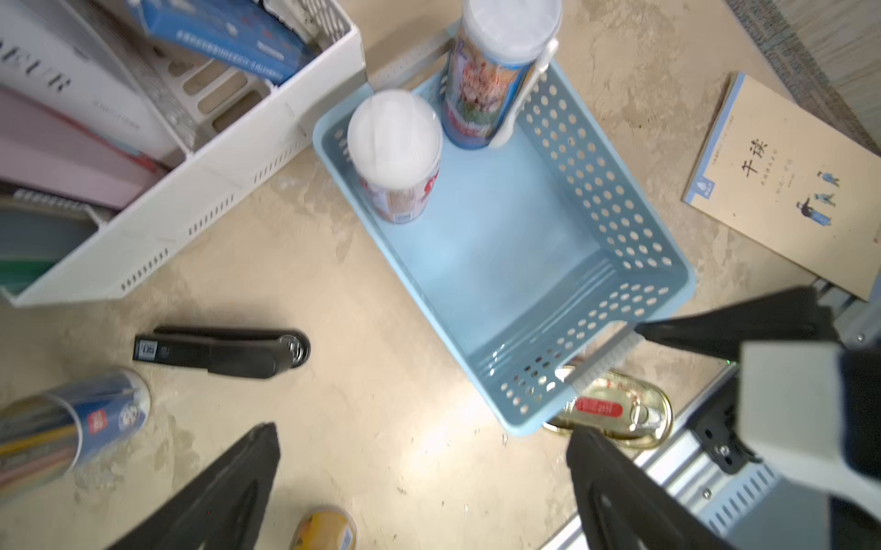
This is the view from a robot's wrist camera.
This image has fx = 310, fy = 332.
In the pointing direction, the distance still to close between the jaws and the blue-label can seen at 496,71 is 7.3 in.
Measured in the wrist cam image, the pink-label can seen at 396,157's vertical distance from the end effector's aim line is 2.2 in up.
The black stapler seen at 219,350 lies ahead of the gripper tips, along the gripper axis, by 5.7 in.
The sideways and vertical offset from the gripper's axis to the blue-label can seen at 496,71 is 1.9 in right and 4.1 in up.
In the gripper's forward direction, the gap from the tips to the pink-label can seen at 396,157 measures 5.9 in.
The separation between the fingertips and the light blue basket seen at 500,228 measures 10.7 in.
